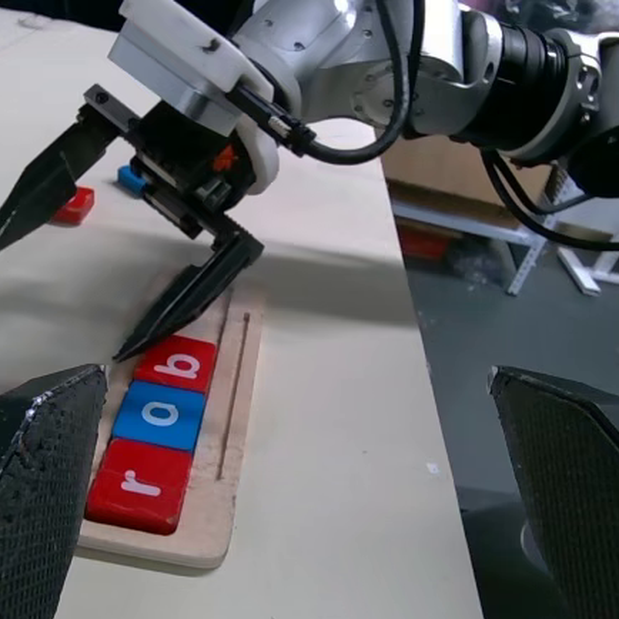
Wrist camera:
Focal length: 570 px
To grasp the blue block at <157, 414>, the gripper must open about 3.4cm.
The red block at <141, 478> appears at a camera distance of 20.7cm.
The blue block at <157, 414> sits 23.2cm from the camera.
